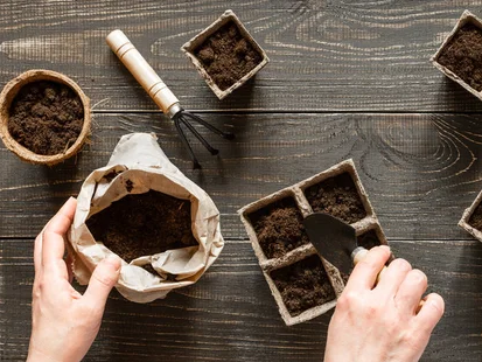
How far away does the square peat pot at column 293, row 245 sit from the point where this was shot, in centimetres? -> 82 cm
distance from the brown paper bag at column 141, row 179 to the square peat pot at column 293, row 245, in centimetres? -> 14 cm
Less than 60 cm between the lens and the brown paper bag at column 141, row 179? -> no
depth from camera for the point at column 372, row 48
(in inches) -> 34 in
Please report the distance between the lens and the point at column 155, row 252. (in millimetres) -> 797 mm
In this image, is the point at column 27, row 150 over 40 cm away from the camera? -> yes
